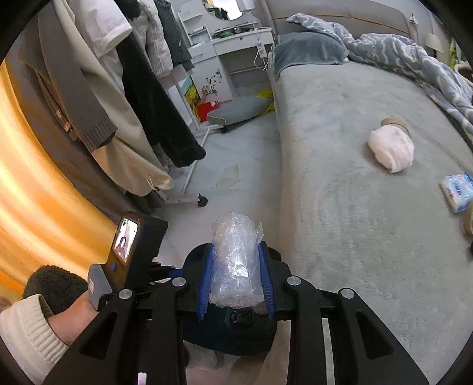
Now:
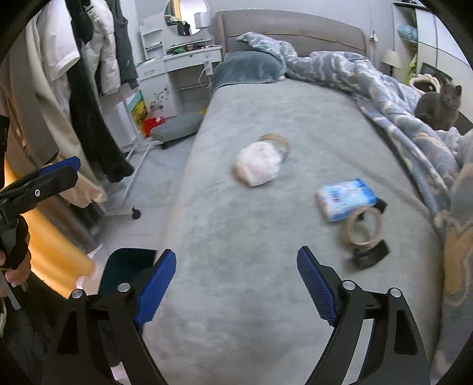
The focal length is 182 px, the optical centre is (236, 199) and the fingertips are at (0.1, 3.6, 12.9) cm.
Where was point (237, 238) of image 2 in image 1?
[400, 231]
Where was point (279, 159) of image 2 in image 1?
[413, 146]
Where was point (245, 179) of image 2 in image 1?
[387, 165]
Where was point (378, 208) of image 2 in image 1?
out of view
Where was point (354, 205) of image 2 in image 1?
[470, 198]
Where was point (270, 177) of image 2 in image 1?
[408, 165]
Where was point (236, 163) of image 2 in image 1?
[375, 147]
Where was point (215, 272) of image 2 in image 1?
[391, 271]
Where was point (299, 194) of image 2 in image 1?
[428, 184]
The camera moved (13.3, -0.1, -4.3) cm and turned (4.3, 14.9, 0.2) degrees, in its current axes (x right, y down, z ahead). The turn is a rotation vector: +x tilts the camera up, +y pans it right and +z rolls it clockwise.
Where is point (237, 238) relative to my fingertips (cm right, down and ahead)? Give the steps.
Same point in image 1: (400, 231)
Lens distortion: too large to triangulate
Depth ~ 21.1 cm
Right of the camera = (x - centre x) * depth / focal length = (237 - 236) * 21.1 / 182 = 0.1 cm
Down from the camera = (y - centre y) * depth / focal length = (238 - 199) * 21.1 / 182 = 4.5 cm
From the fingertips = (right, down, depth) - fingertips = (0.1, 4.5, 21.1) - (0.1, 3.6, 12.9) = (0.0, 0.9, 8.2) cm
Would the fingertips close on that exact spot? no
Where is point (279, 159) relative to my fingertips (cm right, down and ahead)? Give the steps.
Same point in image 1: (413, 146)
Lens distortion: too large to triangulate
Depth ~ 25.5 cm
Right of the camera ~ 6.3 cm
Down from the camera ~ -5.8 cm
From the fingertips = (right, down, depth) - fingertips = (6.3, -5.8, 25.5) - (0.1, 3.6, 12.9) = (6.2, -9.4, 12.6) cm
Would the fingertips close on that exact spot? no
